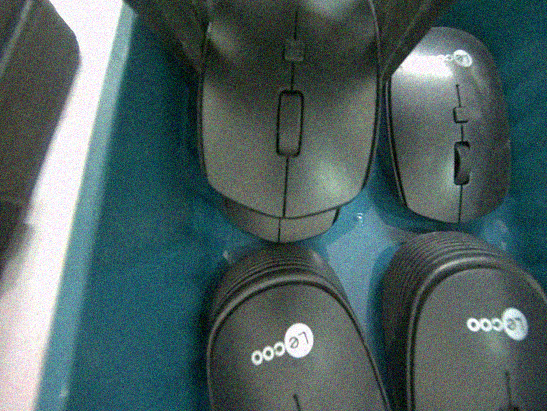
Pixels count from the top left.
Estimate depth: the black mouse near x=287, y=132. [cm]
6.9
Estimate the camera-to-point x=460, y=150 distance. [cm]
9.1
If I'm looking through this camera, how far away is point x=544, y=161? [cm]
8.0
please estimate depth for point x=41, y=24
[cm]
12.8
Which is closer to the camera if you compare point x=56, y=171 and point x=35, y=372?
point x=35, y=372
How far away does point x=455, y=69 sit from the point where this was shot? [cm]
9.4
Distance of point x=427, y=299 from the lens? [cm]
7.4
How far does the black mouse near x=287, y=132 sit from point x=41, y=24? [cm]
14.6
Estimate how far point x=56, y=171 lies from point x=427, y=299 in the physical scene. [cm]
18.7
